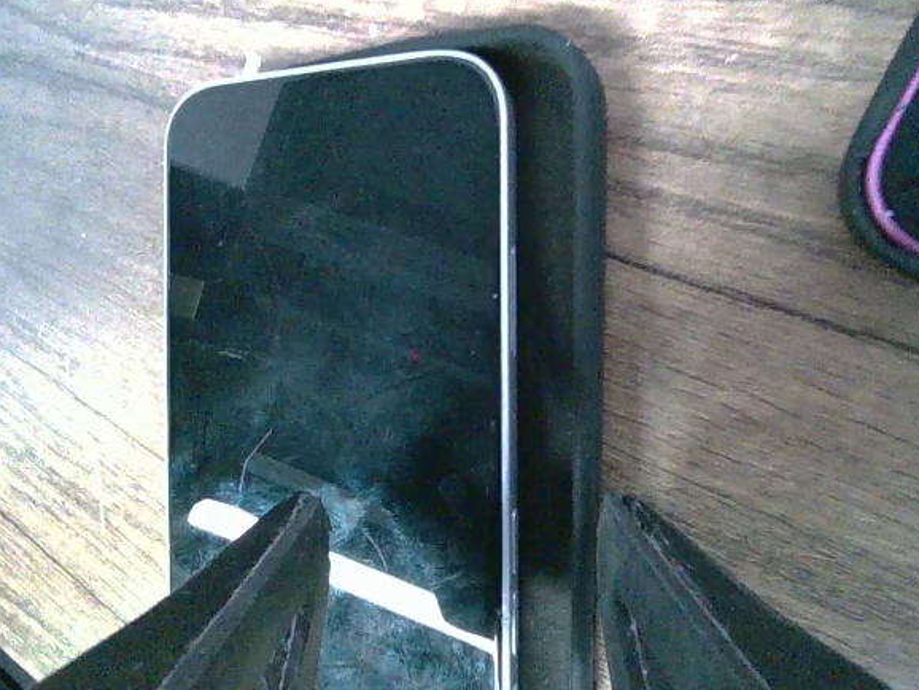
1. how far left or right do the fingers have to go to be in line with the black phone case located at column 860, row 220
a. 54 mm left
b. 54 mm right
b. 54 mm right
2. how much further does the gripper need to advance to be level with the black phone case located at column 860, row 220
I need it in millimeters.
11 mm
